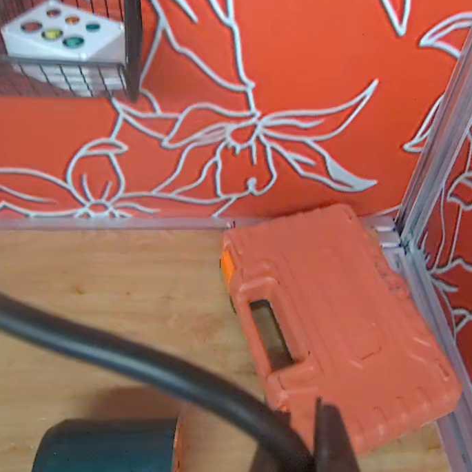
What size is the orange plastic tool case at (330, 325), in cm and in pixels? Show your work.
Real span ≈ 26.7 cm
Opposite edges: (279, 218), (387, 441)
Span in the image = sqrt((387 - 279)^2 + (441 - 218)^2) = 248 px
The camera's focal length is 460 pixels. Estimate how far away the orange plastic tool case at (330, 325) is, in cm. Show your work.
Distance from the camera = focal length * real span / span in the image = 460 * 26.7 / 248 = 49.5 cm
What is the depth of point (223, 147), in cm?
62.0
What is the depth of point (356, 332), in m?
0.502
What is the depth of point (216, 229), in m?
0.652
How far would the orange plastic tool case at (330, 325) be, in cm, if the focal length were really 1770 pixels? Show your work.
Distance from the camera = focal length * real span / span in the image = 1770 * 26.7 / 248 = 190.6 cm
